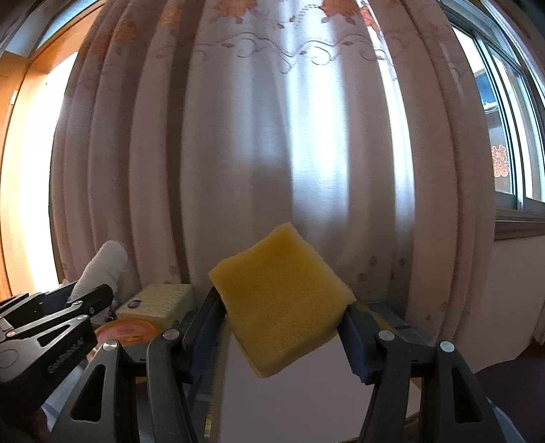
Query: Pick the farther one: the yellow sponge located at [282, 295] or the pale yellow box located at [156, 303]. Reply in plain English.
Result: As for the yellow sponge located at [282, 295] and the pale yellow box located at [156, 303], the farther away is the pale yellow box.
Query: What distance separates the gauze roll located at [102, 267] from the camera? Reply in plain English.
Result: The gauze roll located at [102, 267] appears at a camera distance of 5.9 inches.
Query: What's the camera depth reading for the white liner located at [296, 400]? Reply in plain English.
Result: The camera is separated from the white liner located at [296, 400] by 6.7 inches.
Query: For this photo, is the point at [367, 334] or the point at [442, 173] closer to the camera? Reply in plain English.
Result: In this photo, of the point at [367, 334] and the point at [442, 173], the one closer to the camera is the point at [367, 334].
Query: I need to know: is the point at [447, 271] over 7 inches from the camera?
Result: Yep
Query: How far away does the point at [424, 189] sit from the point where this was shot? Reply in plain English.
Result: The estimated depth of the point at [424, 189] from the camera is 10.6 inches.
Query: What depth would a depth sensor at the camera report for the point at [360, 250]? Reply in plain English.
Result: As far as I can tell, the point at [360, 250] is 14.6 inches from the camera.
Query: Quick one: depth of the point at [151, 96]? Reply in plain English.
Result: The point at [151, 96] appears at a camera distance of 12.4 inches.
